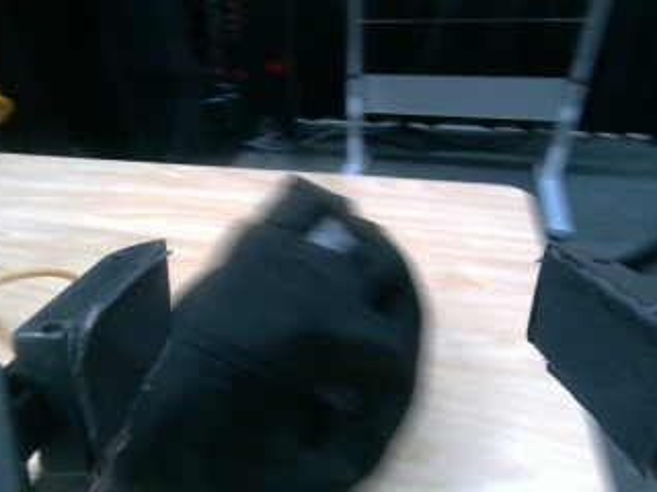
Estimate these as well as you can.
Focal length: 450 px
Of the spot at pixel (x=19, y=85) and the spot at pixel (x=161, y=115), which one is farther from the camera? the spot at pixel (x=161, y=115)
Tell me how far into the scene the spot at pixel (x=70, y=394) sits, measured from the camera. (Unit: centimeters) 6.2cm
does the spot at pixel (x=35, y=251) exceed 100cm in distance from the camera no
